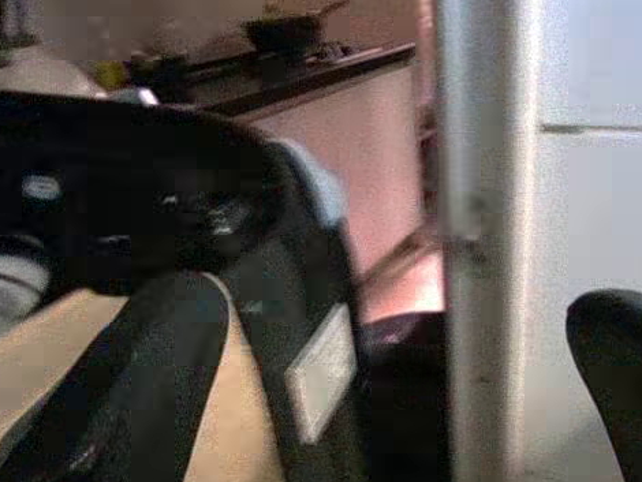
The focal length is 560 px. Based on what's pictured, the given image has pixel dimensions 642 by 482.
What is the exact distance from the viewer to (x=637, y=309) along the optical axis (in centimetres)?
8.1

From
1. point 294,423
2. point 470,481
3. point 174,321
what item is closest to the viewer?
point 174,321

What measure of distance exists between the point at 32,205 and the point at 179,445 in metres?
0.403

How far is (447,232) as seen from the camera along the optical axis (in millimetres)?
372

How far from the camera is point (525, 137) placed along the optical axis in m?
0.324

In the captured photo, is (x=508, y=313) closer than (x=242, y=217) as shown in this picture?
No

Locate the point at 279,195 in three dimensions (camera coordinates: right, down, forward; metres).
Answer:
(-0.023, -0.024, 0.306)

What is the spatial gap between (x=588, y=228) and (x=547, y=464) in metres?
0.208

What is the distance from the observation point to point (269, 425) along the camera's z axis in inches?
10.72

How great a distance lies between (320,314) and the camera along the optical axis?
0.317m

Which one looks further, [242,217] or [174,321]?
[242,217]

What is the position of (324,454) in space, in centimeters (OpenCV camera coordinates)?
(0.2, 12.7, 32.2)

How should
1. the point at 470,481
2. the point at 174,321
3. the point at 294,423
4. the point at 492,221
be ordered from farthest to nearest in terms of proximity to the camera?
the point at 470,481 > the point at 492,221 > the point at 294,423 > the point at 174,321

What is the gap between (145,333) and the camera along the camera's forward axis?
0.075 metres

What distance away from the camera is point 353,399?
358mm

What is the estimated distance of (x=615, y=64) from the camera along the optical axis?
28.5 cm

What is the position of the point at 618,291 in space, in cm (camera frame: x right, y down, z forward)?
(5.0, 0.9, 9.0)

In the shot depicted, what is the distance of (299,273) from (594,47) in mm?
199

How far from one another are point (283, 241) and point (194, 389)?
20.4cm

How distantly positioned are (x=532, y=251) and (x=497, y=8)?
0.152 m

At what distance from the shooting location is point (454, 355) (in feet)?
1.364

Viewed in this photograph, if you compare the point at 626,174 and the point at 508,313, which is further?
the point at 508,313

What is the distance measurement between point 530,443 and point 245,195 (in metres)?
0.298
